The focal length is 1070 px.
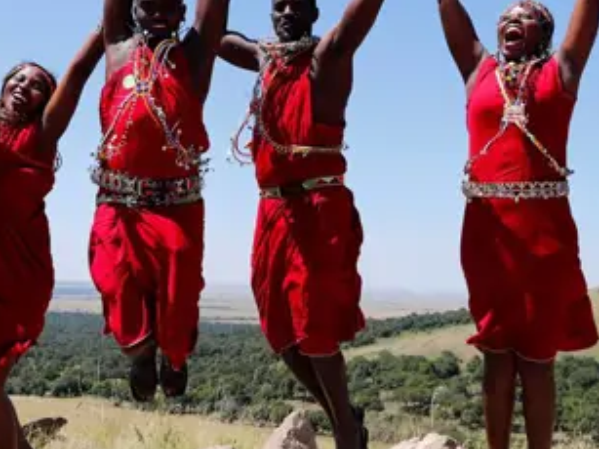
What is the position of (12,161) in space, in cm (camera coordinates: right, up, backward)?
(-153, 34, -561)

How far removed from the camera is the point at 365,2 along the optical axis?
19.6 feet

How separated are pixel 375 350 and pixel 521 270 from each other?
33.9 m

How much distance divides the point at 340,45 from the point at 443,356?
24.8 m

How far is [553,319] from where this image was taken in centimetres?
590

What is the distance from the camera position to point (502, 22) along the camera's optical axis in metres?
6.29

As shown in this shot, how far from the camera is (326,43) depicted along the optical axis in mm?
5973

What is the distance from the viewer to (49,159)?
5705mm

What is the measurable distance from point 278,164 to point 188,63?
0.79 metres

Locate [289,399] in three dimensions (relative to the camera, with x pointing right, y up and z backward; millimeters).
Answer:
(-219, -3691, -22820)

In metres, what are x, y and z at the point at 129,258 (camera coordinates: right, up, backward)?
(-0.91, -0.18, -5.69)

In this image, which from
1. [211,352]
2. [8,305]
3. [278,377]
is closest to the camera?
[8,305]

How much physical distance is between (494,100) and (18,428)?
3.22 meters

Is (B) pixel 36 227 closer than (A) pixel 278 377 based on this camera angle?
Yes

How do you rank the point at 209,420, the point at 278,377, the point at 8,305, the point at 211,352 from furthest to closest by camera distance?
the point at 211,352
the point at 278,377
the point at 209,420
the point at 8,305

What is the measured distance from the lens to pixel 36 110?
19.0ft

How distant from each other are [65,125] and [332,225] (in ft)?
5.19

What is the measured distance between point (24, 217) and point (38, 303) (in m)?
0.47

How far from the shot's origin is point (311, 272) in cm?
601

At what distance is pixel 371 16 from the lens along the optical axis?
5997 mm

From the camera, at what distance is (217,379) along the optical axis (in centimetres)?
2545

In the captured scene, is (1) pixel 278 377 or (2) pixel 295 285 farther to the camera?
(1) pixel 278 377
